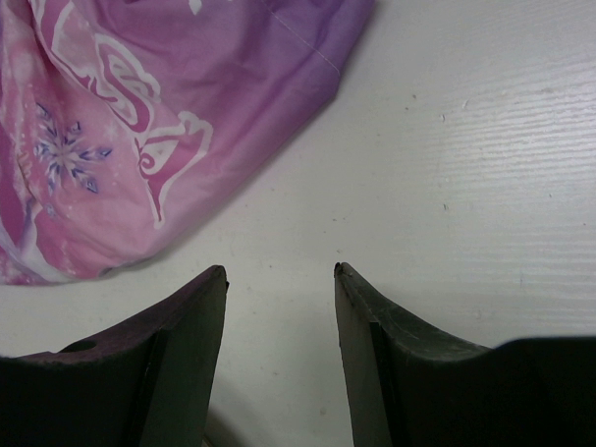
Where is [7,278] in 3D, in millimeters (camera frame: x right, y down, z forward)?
(-272, 51, 356)

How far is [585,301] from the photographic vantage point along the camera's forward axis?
0.15 metres

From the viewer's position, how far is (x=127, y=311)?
281 millimetres

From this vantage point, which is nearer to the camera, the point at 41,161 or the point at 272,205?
the point at 272,205

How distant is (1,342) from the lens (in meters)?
0.36

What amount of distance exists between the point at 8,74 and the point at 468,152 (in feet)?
1.06

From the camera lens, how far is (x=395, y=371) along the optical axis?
62 millimetres

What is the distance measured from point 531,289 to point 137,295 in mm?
241

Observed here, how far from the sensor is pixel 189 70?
21.5cm

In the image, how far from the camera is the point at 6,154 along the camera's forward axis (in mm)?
357

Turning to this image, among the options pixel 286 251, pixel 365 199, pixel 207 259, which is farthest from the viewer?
pixel 207 259

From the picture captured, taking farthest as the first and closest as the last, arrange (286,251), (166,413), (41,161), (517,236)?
(41,161)
(286,251)
(517,236)
(166,413)

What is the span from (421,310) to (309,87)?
0.13m

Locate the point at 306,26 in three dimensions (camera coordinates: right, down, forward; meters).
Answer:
(0.005, -0.112, 0.219)

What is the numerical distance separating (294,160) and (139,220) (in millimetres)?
124

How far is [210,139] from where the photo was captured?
238mm

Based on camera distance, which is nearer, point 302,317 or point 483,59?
point 483,59

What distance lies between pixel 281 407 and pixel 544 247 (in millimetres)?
158

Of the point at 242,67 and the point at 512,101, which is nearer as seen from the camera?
the point at 512,101

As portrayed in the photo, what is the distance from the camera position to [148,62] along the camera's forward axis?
8.54 inches

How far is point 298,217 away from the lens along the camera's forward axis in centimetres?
21.7

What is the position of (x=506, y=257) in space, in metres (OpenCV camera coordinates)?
(0.090, 0.015, 0.169)

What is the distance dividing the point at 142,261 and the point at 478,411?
0.872ft
